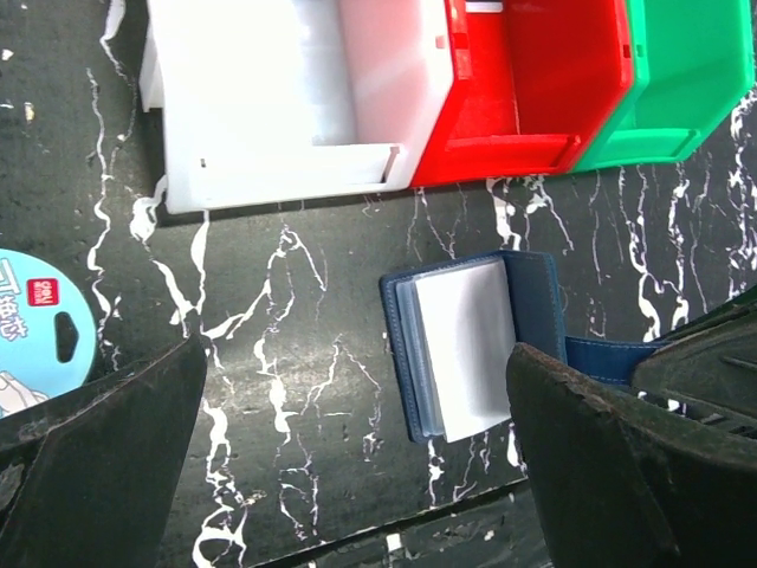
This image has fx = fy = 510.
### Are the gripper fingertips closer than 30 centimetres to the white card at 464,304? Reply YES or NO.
YES

